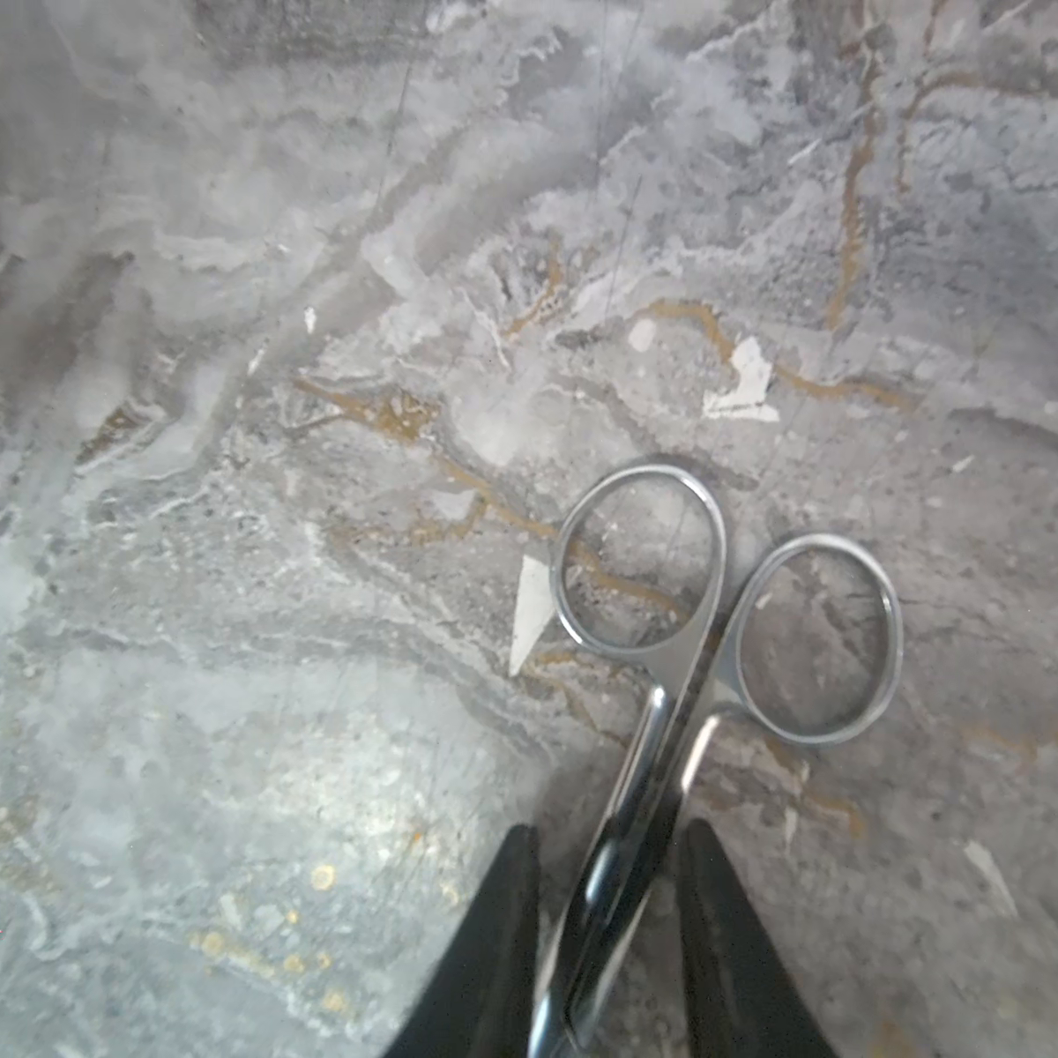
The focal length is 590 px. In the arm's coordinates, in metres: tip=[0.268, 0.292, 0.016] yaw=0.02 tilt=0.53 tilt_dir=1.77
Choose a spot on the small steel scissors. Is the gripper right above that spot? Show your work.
Small steel scissors: pixel (644, 761)
Going straight down, the gripper lands at: (602, 843)
Offset right in the picture ≈ 0.006 m
Offset up in the picture ≈ 0.013 m
Picture right, in the arm's axes = (cos(yaw), sin(yaw)) = (cos(0.02), sin(0.02)) = (1.000, 0.020)
Picture up, in the arm's axes = (-sin(yaw), cos(yaw)) = (-0.020, 1.000)
Move = offset right · picture right + offset up · picture up = 0.006 · (1.000, 0.020) + 0.013 · (-0.020, 1.000) = (0.006, 0.013) m
Goal = tip + move = (0.268, 0.292) + (0.006, 0.013) = (0.274, 0.305) m
Length of the move = √(0.006² + 0.013²) = 0.014 m
Lined up (within 0.02 m)? 0.014 < 0.02, so yes
